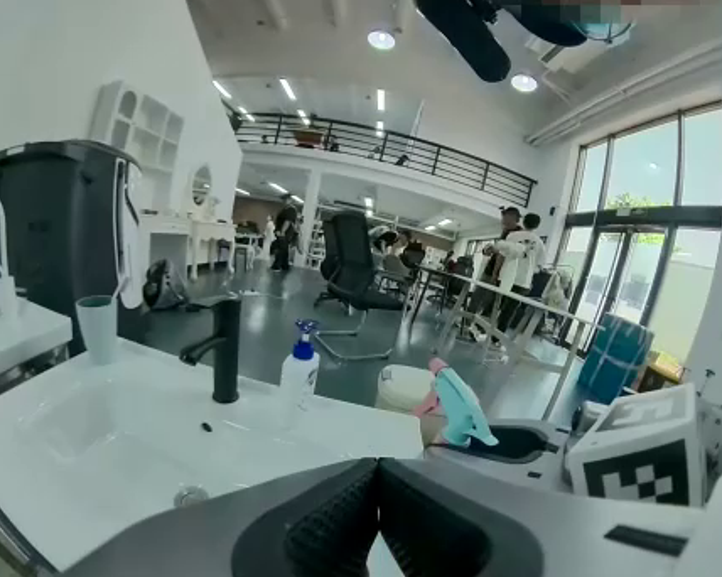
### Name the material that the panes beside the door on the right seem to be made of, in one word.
Glass

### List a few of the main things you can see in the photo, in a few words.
Sink, tap, pump bottle, cup, office chair, people, windows

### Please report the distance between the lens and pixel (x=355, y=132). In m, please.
5.64

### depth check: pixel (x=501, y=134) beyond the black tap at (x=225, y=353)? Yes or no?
yes

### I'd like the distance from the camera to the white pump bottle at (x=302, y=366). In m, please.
0.34

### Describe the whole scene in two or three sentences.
A white basin with a black tap and a white pump bottle with a blue top is in the foreground, with dark gripper jaws at the bottom edge. Behind it is a large, bright, high-ceilinged room with a dark floor, office chairs, tables and several people. An upper level with a black railing runs across the back, and tall windows and a glass door are on the right.

